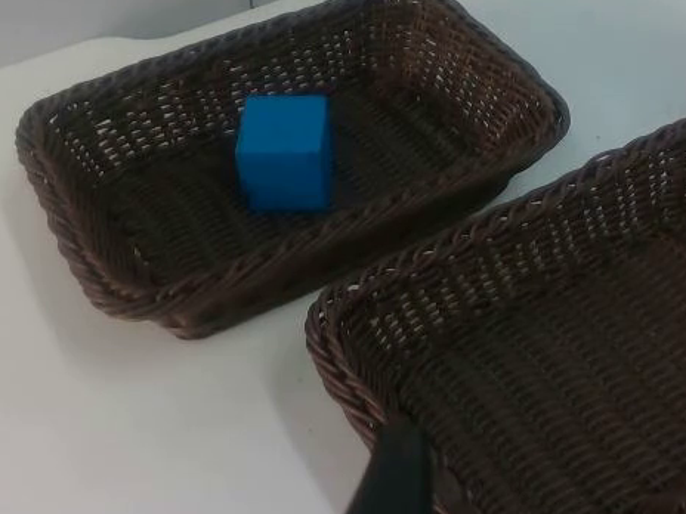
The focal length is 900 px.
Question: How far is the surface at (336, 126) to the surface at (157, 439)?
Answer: Roughly 24.2 cm.

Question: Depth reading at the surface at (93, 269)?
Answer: Approximately 45.8 cm.

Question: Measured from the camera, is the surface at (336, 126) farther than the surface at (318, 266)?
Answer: Yes.

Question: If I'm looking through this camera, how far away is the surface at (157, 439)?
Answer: Its depth is about 47.7 cm.

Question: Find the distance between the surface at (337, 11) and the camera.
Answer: I'd estimate 60.6 cm.

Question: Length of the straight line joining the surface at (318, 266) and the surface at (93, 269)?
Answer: It comes to 11.8 cm.

